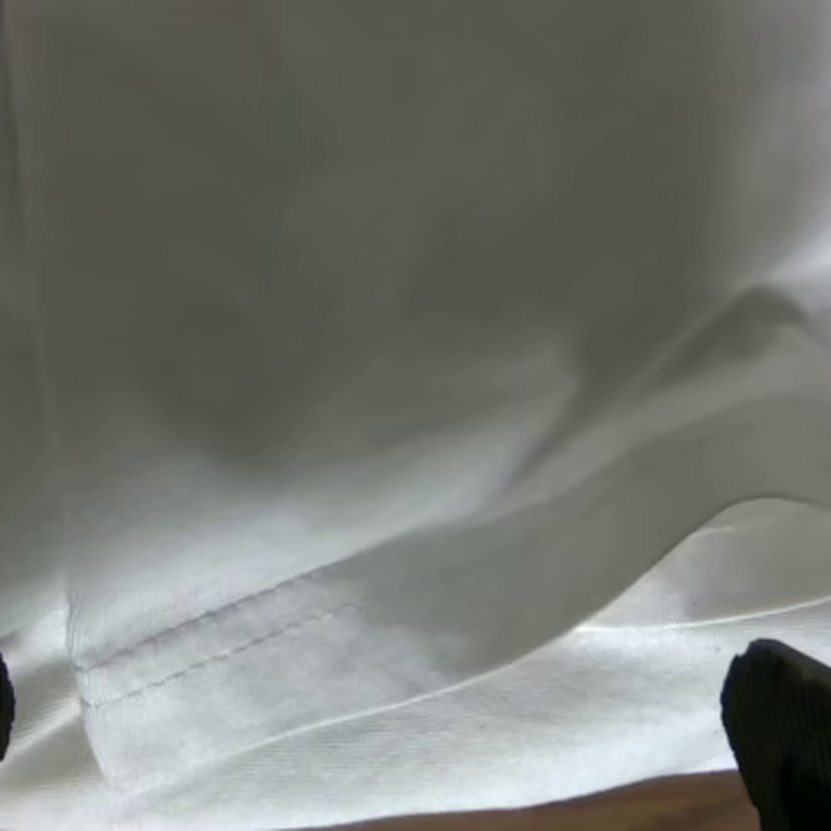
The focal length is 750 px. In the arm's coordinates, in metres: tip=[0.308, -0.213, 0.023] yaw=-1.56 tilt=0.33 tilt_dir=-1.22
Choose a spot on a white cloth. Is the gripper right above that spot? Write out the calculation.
White cloth: at (222, 338)
Going straight down, the gripper lands at: (316, 581)
Offset right in the picture ≈ -0.013 m
Offset up in the picture ≈ 0.040 m
Picture right, in the arm's axes = (cos(yaw), sin(yaw)) = (cos(-1.56), sin(-1.56)) = (0.011, -1.000)
Picture up, in the arm's axes = (-sin(yaw), cos(yaw)) = (1.000, 0.011)
Move = offset right × picture right + offset up × picture up = -0.013 × (0.011, -1.000) + 0.040 × (1.000, 0.011) = (0.040, 0.013) m
Goal = tip + move = (0.308, -0.213) + (0.040, 0.013) = (0.348, -0.200) m
Distance to move = √(0.040² + 0.013²) = 0.042 m
Lined up (within 0.02 m)? 0.042 ≥ 0.02, so no
